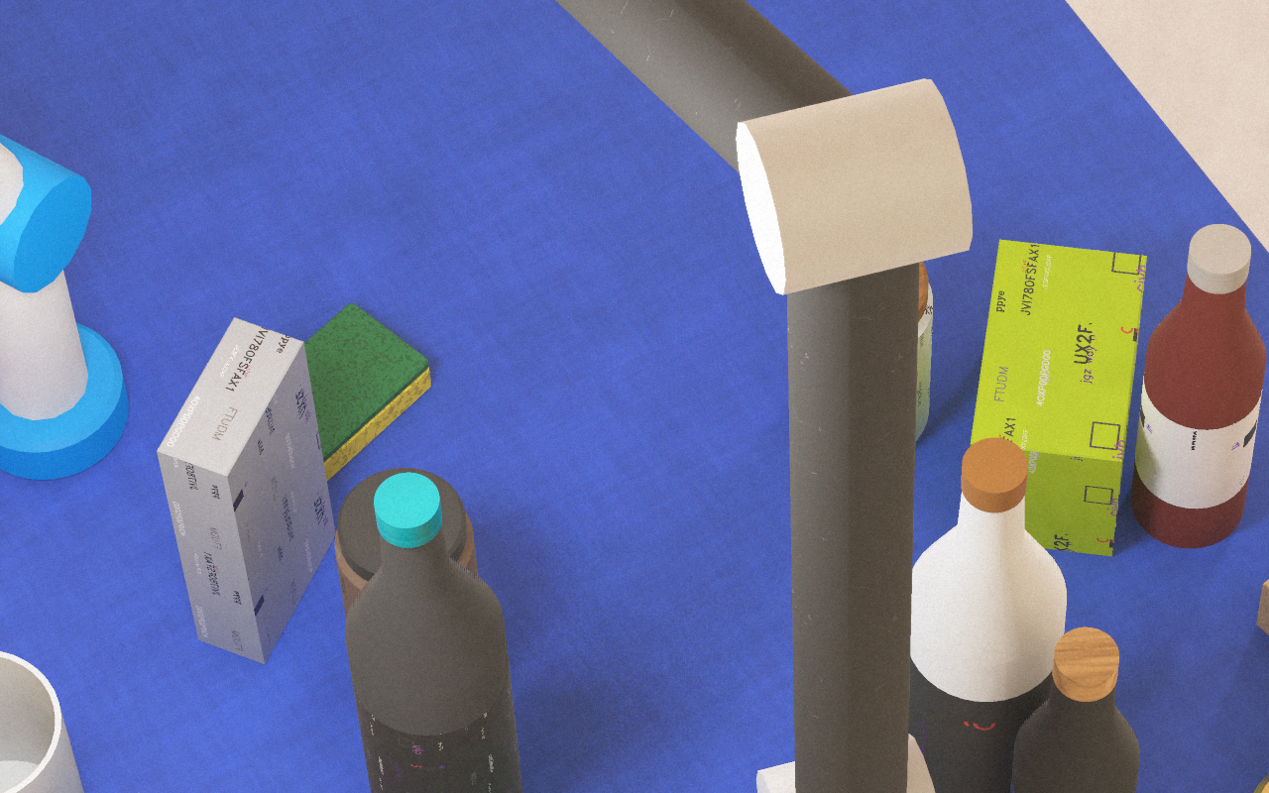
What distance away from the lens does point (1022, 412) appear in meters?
2.339

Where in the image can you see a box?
(248, 490)

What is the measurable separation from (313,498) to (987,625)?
0.404m

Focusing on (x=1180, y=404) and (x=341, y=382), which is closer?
(x=1180, y=404)

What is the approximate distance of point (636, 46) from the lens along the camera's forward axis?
186.0 centimetres

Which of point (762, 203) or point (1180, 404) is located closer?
point (762, 203)

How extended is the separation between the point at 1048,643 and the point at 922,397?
0.277m

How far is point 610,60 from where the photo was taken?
259.0 cm

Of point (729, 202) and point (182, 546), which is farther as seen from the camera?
point (729, 202)

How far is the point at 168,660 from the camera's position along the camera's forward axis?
2383 mm

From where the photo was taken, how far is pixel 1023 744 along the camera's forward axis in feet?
7.120

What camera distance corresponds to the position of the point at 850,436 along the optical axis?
6.073 feet

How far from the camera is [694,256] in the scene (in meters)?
2.514

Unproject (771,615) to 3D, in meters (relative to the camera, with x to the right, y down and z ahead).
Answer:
(0.072, 0.114, 2.387)

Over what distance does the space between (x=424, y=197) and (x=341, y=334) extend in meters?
0.118

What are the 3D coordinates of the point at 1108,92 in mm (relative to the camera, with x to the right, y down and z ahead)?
(266, -171, 2566)

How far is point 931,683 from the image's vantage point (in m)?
2.190

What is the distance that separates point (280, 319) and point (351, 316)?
0.052m
